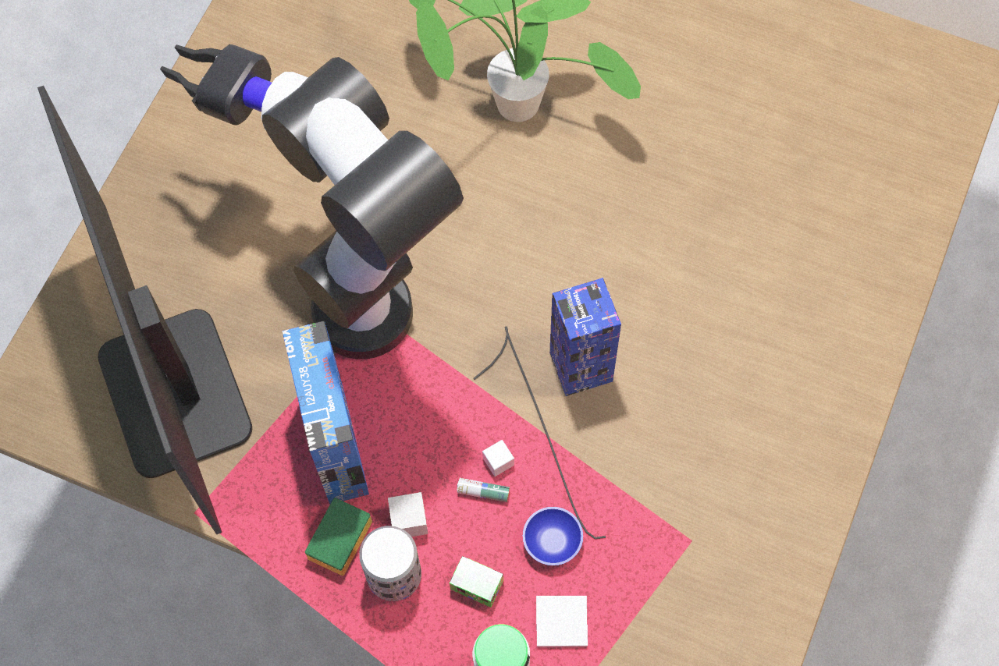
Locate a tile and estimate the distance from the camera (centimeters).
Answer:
(561,621), 208.6 centimeters

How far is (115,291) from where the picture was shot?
1.823m

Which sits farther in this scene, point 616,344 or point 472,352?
point 472,352

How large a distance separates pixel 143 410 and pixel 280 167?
0.427m

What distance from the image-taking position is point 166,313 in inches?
89.80

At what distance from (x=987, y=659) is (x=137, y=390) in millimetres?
1629

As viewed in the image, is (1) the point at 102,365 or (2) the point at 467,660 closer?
(2) the point at 467,660

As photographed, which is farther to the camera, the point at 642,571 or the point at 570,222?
the point at 570,222

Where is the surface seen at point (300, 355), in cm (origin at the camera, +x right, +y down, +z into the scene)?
(-25.2, 2.8, 200.7)

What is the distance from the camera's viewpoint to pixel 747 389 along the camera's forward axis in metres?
2.223

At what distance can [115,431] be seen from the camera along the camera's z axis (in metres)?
2.210

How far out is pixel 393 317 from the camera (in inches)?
88.00

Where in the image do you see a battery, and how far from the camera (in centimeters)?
(483, 490), 214.8 centimeters

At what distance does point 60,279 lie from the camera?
230.4 centimetres

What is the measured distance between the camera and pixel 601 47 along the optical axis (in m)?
2.234

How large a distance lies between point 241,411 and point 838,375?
0.838 metres

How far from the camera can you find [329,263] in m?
2.053

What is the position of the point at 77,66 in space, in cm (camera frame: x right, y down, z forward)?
(-90.8, -57.4, 341.3)

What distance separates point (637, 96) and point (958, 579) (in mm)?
1258
